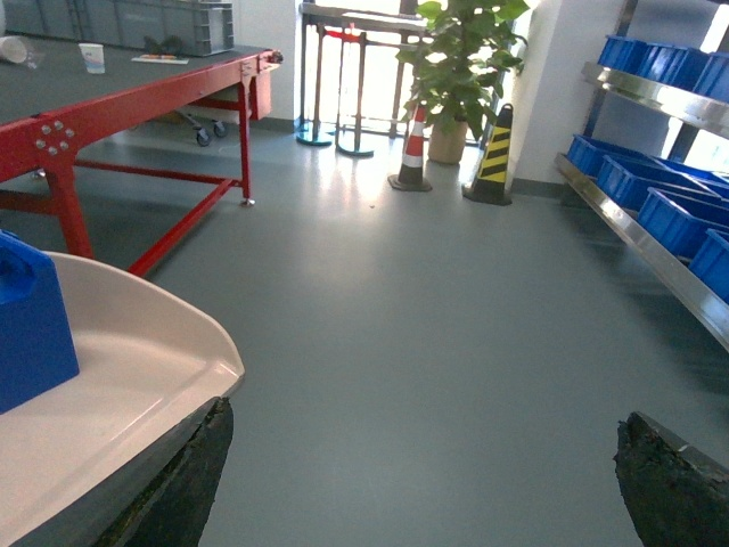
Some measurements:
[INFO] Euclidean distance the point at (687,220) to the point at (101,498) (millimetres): 2225
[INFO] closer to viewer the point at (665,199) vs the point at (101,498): point at (101,498)
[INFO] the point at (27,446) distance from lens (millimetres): 234
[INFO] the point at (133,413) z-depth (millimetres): 262
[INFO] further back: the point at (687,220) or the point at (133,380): point at (687,220)
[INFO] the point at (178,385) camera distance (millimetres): 281
